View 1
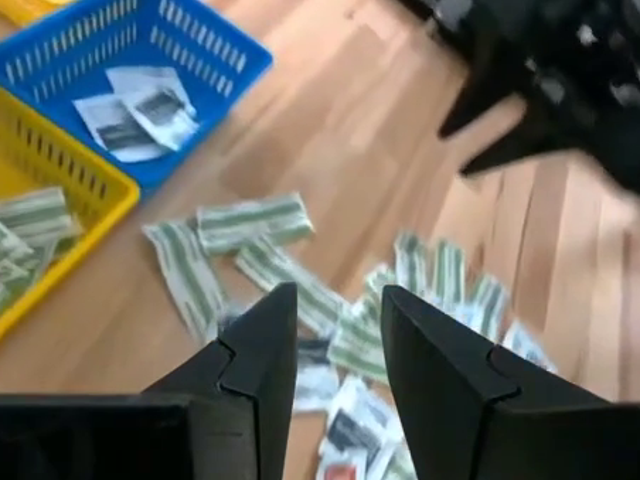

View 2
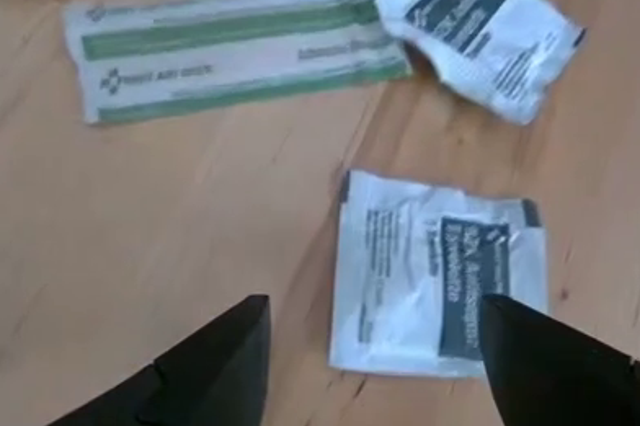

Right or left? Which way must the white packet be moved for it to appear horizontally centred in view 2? left
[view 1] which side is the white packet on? left
